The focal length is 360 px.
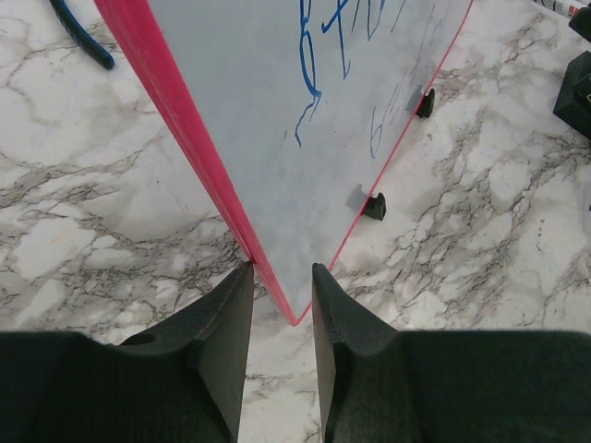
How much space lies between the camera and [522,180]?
1.392ft

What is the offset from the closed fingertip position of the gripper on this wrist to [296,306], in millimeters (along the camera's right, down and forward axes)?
(6, 40, 114)

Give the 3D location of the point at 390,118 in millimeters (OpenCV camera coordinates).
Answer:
(72, -84, 283)

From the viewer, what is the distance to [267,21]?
8.7 cm

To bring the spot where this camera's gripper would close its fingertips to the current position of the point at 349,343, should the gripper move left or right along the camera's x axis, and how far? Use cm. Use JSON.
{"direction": "right", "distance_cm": 1.7}

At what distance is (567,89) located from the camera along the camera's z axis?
0.462 meters

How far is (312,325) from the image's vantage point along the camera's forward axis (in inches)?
12.59

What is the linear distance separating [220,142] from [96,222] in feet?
0.818

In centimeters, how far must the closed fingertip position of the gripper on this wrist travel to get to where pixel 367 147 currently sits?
13.6

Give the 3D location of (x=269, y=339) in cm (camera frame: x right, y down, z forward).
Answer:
(-2.5, 9.6, 30.8)

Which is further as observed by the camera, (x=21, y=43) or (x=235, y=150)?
(x=21, y=43)

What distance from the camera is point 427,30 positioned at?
26.3cm

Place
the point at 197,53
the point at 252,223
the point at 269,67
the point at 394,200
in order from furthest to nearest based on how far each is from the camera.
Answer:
the point at 394,200 → the point at 252,223 → the point at 269,67 → the point at 197,53

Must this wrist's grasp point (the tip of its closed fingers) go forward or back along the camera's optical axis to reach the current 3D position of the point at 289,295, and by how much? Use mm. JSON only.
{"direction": "forward", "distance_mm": 82}

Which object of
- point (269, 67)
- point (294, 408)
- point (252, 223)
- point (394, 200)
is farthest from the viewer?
point (394, 200)

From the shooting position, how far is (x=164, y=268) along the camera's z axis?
0.982 feet

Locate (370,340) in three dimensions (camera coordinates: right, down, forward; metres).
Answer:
(0.015, 0.023, 0.074)

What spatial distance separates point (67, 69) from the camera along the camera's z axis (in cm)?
31.7

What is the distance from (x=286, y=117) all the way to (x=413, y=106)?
0.922 feet

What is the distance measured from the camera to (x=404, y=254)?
1.182 feet

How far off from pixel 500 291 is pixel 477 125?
195mm

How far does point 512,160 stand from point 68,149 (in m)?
0.466

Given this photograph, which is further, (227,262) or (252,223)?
(227,262)

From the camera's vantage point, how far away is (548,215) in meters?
0.421

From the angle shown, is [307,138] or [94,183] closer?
[307,138]

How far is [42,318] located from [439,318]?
34.2 cm

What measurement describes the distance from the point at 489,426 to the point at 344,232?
28.4 centimetres
